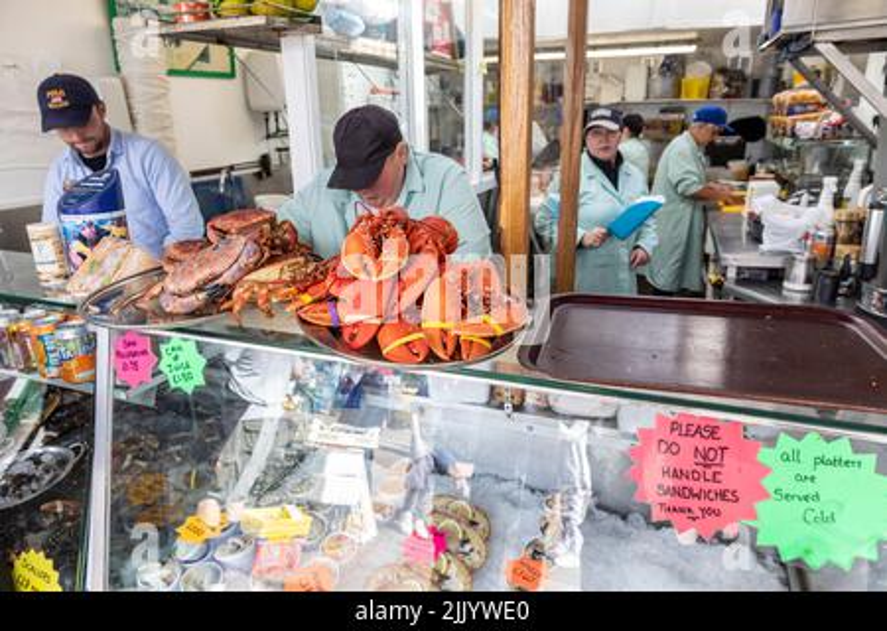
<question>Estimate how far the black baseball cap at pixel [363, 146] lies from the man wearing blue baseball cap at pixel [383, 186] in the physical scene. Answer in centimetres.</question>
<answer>Roughly 16.1 centimetres in a straight line.</answer>
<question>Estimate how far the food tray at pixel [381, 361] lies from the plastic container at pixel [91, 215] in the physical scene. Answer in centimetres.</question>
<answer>Roughly 89.5 centimetres in a straight line.</answer>
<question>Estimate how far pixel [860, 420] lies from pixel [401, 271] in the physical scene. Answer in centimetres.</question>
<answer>Roughly 70.3 centimetres in a straight line.</answer>
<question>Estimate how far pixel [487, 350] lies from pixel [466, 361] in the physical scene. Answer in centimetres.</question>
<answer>Roughly 4.6 centimetres in a straight line.</answer>
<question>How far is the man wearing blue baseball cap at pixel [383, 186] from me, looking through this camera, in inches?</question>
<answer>Roughly 81.1 inches from the viewpoint.</answer>
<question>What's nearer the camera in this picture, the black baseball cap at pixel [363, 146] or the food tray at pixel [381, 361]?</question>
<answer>Pretty sure it's the food tray.</answer>
